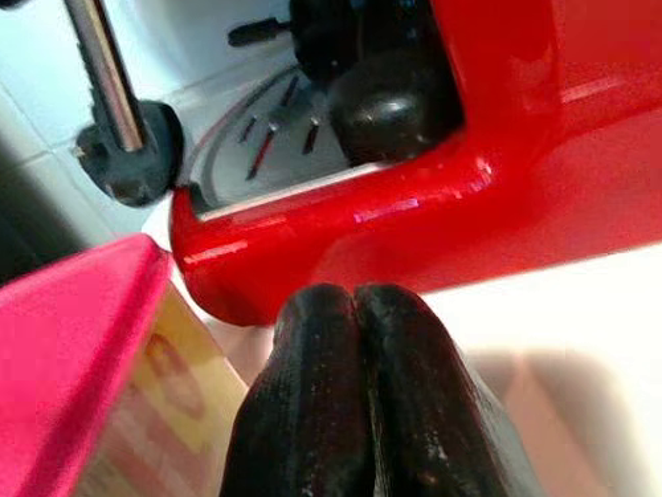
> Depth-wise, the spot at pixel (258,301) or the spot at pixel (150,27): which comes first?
The spot at pixel (258,301).
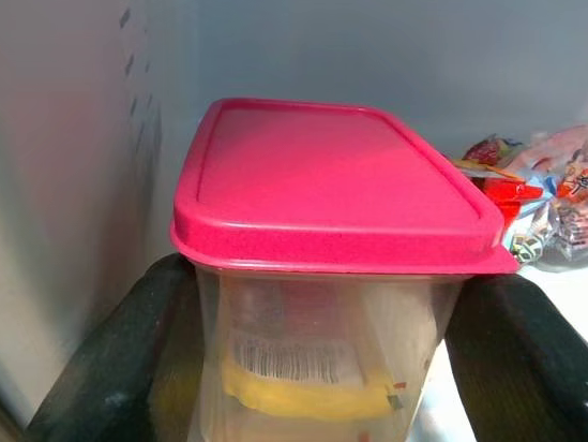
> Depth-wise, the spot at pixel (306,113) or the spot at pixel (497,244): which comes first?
The spot at pixel (497,244).
